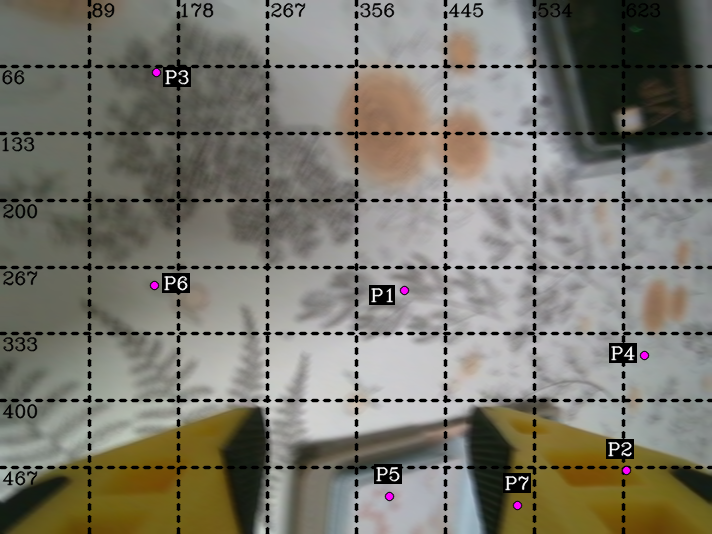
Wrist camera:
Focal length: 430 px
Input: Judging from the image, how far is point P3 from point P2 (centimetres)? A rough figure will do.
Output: 14
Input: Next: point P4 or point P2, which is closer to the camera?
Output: point P2
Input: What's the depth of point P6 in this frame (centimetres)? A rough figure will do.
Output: 12
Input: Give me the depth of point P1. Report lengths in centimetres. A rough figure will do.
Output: 17
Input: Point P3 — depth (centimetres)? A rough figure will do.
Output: 12
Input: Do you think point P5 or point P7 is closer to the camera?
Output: point P7
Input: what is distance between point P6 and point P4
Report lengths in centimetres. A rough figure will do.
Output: 32
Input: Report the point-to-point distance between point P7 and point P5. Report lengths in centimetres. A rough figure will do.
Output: 11
